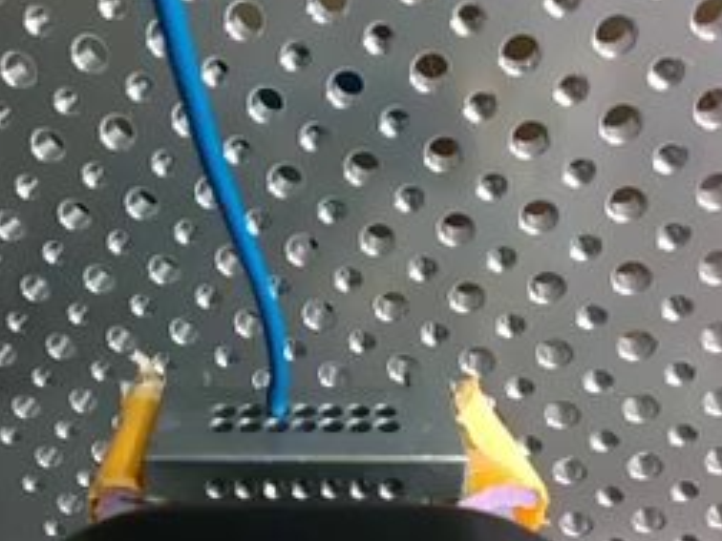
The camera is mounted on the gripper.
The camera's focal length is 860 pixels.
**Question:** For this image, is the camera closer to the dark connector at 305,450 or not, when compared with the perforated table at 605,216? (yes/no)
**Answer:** Yes

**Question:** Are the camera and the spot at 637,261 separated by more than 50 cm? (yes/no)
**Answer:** No

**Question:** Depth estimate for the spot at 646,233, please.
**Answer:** 21.7 cm

